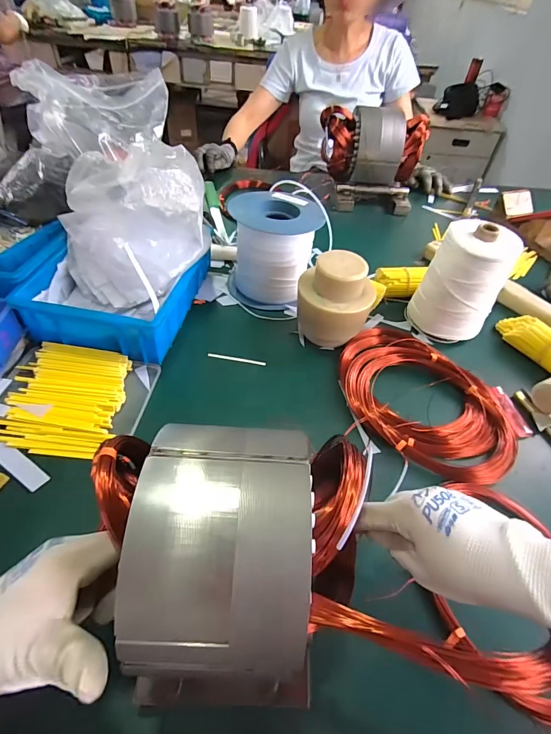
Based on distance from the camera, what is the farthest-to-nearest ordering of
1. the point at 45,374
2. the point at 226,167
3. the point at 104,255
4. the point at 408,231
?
1. the point at 226,167
2. the point at 408,231
3. the point at 104,255
4. the point at 45,374

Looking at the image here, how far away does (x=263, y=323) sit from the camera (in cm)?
61.5

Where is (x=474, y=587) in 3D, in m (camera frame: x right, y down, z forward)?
(0.125, 0.139, 0.235)

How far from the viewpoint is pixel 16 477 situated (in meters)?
0.41

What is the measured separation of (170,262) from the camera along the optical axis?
0.51 m

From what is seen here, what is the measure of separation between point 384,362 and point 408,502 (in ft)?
0.87

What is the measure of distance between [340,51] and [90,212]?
1.02 meters

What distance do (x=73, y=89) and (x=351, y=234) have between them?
1.873 ft

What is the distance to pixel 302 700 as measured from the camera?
0.28 m

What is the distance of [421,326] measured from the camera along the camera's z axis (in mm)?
625

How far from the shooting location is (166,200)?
1.587ft

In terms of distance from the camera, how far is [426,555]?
255mm

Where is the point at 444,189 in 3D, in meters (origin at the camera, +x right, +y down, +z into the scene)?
(0.461, -0.483, 1.019)

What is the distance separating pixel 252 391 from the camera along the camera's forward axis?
0.52m

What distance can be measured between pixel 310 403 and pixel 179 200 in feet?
1.05

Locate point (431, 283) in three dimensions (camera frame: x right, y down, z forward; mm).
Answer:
(243, -130, 585)

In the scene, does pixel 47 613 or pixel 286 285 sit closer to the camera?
pixel 47 613

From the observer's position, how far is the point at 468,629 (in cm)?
34.0

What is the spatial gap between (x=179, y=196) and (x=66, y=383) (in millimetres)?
284

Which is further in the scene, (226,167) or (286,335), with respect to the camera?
(226,167)

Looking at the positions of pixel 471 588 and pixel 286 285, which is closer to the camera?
pixel 471 588

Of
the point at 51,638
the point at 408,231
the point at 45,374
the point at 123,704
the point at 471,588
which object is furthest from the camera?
the point at 408,231

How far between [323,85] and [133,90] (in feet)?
2.50
